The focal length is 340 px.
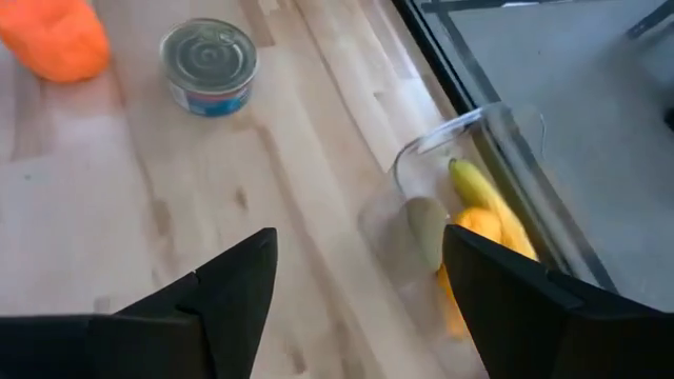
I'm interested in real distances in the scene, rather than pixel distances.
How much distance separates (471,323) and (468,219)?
9.32 inches

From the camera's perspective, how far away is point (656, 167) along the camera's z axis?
1826 mm

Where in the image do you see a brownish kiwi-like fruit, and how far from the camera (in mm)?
(427, 225), 290 mm

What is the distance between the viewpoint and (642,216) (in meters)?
1.67

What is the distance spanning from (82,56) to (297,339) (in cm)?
29.8

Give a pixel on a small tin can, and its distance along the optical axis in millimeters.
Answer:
(209, 63), 306 millimeters

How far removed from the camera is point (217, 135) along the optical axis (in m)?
0.33

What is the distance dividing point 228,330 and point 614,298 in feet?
0.24

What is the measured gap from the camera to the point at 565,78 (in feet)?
6.27

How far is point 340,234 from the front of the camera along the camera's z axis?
12.72 inches

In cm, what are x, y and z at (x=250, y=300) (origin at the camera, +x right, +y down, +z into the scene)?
(-2.0, 2.7, 8.1)

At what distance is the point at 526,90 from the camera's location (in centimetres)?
178.7

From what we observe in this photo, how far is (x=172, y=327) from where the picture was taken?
0.165ft

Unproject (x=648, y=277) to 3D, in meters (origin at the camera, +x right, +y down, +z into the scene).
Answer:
(1.413, 0.414, 1.531)

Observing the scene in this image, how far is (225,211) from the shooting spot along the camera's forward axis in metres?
0.30

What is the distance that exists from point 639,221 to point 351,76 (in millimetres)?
1951

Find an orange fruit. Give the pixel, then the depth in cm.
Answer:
(56, 39), 26.8 cm

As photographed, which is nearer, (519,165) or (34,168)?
(34,168)

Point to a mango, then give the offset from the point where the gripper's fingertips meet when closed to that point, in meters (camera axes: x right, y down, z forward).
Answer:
(479, 221), offset (0.121, 0.014, 0.202)

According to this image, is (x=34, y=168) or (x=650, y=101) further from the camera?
(x=650, y=101)

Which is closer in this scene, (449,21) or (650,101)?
(449,21)
